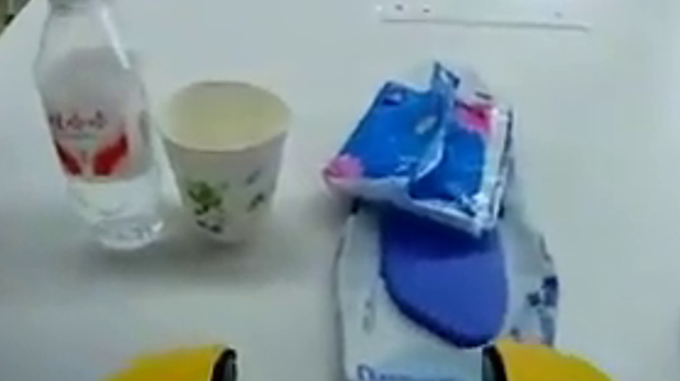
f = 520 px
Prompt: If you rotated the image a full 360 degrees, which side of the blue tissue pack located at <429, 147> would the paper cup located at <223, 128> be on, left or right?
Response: left

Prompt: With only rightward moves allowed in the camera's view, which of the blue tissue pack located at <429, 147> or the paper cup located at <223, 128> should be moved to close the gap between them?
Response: the paper cup

